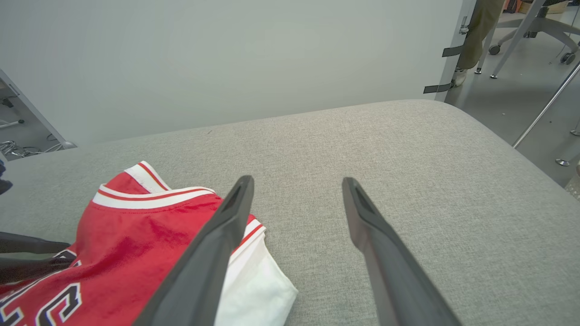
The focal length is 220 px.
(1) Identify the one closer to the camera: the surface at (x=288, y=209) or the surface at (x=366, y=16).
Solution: The surface at (x=288, y=209)
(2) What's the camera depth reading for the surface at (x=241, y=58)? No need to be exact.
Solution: 54 centimetres
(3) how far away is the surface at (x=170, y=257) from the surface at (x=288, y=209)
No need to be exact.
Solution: 12 centimetres
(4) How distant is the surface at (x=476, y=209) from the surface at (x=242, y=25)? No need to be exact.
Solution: 53 centimetres
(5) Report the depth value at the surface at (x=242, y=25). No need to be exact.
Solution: 49 centimetres
